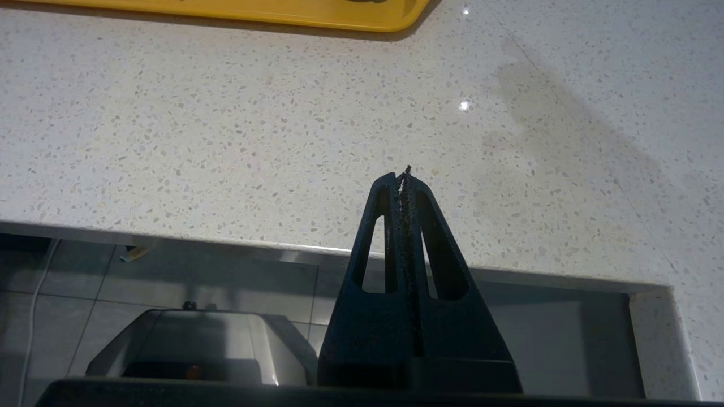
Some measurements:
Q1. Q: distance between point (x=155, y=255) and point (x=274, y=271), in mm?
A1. ~350 millimeters

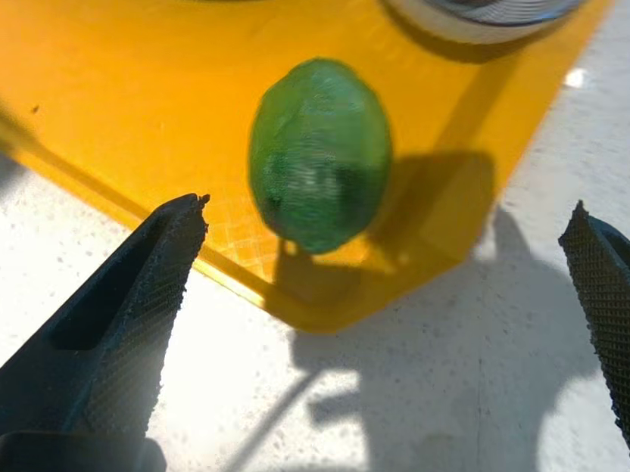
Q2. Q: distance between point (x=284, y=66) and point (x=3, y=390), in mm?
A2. ~216 millimeters

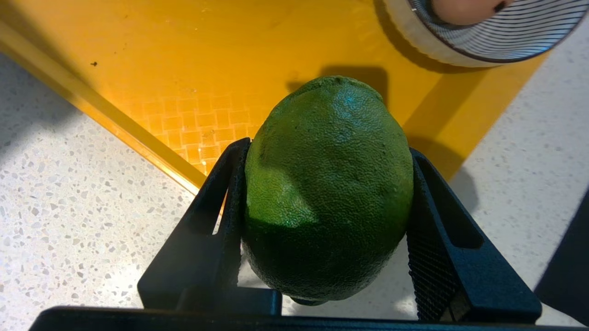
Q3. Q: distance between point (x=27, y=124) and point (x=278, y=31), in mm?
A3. ~167 millimeters

